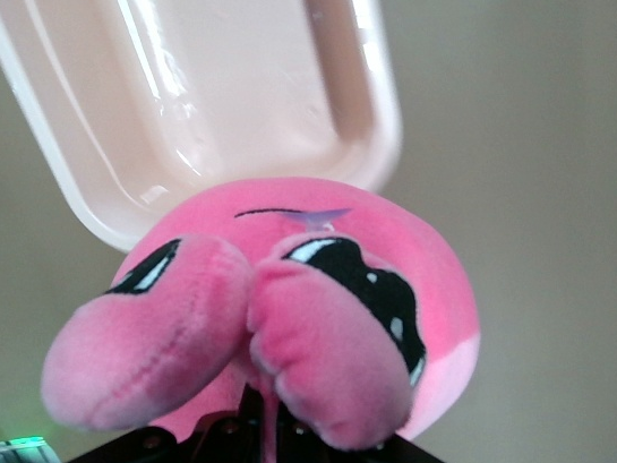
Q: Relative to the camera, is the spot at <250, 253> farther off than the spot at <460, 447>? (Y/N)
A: N
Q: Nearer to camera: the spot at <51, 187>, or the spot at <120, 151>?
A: the spot at <120, 151>
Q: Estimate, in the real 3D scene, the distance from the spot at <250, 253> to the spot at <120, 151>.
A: ~30.3 cm
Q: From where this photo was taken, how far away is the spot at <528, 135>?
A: ~41.6 cm
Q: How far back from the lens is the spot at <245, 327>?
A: ~11.9 cm
